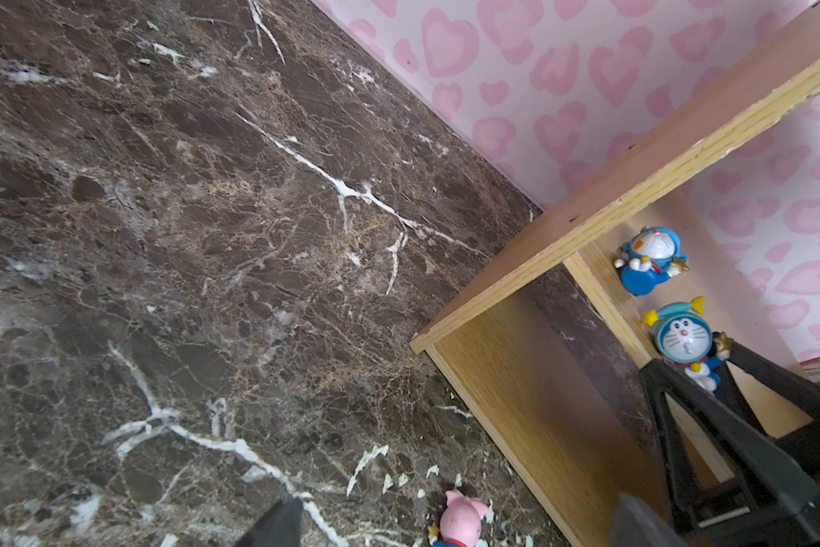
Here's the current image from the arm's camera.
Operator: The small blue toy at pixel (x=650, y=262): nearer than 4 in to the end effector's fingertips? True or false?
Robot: false
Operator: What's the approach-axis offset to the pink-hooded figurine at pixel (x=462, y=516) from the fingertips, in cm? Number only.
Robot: 13.0
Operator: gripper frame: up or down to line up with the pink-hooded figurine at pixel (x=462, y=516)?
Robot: down
